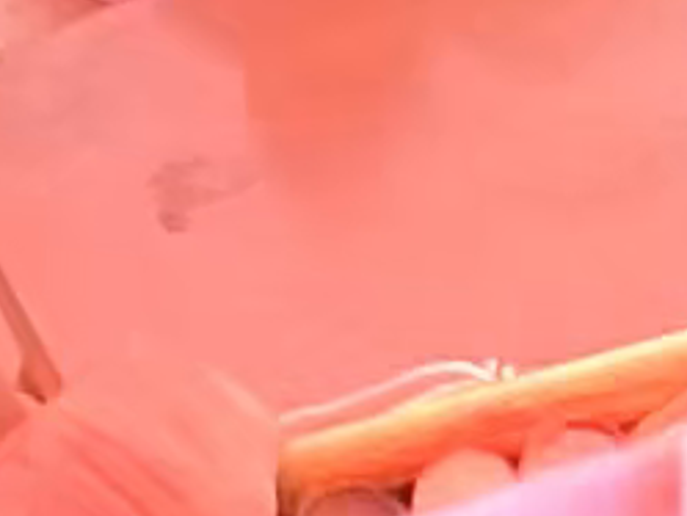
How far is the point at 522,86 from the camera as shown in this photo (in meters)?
0.854

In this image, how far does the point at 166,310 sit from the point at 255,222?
7.3cm

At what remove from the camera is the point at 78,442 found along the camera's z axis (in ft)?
0.421

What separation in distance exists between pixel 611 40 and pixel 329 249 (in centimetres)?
20.2

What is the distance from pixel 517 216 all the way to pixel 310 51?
142mm

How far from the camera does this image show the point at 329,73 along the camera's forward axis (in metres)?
0.854

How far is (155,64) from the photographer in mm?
853

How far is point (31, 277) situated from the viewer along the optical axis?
2.365ft

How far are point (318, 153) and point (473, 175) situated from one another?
0.223 ft

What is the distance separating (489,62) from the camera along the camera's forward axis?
2.844 ft

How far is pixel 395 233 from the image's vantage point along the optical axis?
2.548 ft

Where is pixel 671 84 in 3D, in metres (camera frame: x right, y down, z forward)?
(0.152, -0.080, 0.854)

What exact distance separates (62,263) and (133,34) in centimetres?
17.9

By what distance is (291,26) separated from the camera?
0.882 meters

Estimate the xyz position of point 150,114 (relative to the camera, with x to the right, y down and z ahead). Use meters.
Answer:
(-0.084, -0.063, 0.820)

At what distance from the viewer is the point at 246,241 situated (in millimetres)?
763

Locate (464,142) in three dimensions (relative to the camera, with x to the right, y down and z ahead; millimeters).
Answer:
(53, -51, 819)
